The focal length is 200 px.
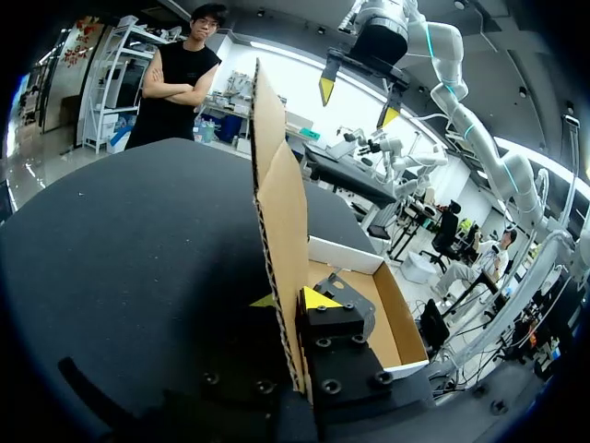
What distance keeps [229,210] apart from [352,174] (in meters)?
1.22

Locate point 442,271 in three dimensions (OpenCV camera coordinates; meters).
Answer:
(2.593, 0.973, 2.637)

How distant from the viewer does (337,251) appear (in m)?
0.29

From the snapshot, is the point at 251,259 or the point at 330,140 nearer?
the point at 251,259

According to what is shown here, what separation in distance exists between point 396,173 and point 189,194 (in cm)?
207.4

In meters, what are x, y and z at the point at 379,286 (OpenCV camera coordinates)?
(0.137, 0.115, 0.288)

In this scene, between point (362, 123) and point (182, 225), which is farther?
point (362, 123)

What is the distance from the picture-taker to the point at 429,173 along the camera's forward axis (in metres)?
1.44

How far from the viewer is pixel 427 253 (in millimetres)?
2939

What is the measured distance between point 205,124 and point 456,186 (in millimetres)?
7025

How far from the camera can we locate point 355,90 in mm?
3852

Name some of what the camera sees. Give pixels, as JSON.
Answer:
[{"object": "stand", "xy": [359, 303]}, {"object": "lid", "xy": [277, 185]}]

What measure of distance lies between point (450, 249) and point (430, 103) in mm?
3815

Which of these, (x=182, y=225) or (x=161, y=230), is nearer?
(x=161, y=230)

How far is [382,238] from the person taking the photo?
5.776 ft

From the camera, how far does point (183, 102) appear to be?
2.657ft

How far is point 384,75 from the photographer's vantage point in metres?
0.22

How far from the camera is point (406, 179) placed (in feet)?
6.04
